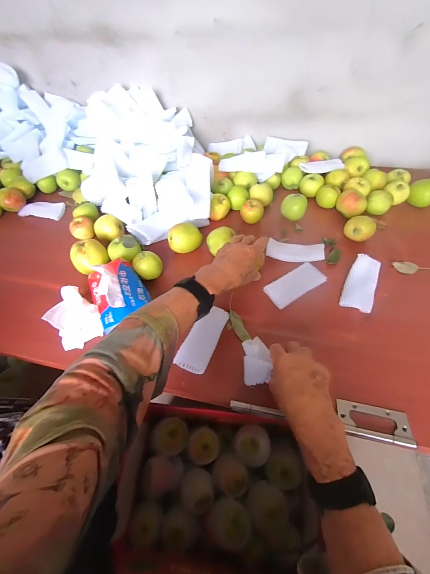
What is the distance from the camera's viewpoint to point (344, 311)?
1.570 feet

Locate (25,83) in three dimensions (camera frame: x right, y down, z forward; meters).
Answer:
(-0.594, -0.640, 0.790)

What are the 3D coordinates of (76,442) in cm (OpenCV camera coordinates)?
(-10.6, 12.0, 19.3)

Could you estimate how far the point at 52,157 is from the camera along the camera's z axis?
0.766m

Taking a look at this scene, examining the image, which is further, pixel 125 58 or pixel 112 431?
pixel 125 58

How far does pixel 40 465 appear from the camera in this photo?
6.87 inches

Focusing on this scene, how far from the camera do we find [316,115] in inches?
28.59

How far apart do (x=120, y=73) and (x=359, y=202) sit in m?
0.763

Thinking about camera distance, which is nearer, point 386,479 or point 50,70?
point 386,479

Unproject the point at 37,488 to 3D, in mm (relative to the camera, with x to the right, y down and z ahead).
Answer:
(-115, 131, 163)

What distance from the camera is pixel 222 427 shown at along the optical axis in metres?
0.642

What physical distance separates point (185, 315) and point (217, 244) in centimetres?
23.8

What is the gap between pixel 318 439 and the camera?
10.61 inches

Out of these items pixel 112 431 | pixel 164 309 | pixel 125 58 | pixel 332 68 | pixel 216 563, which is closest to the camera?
pixel 112 431

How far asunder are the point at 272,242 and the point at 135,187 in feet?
1.133

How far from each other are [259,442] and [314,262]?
38.8cm

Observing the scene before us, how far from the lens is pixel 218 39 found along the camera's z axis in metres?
0.656

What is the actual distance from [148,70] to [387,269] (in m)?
0.825

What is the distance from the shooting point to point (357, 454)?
0.691 meters

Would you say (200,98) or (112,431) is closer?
(112,431)

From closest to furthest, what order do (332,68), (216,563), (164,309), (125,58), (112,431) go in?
(112,431) < (164,309) < (216,563) < (332,68) < (125,58)

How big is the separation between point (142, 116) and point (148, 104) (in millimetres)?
40

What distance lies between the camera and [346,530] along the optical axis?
235 mm
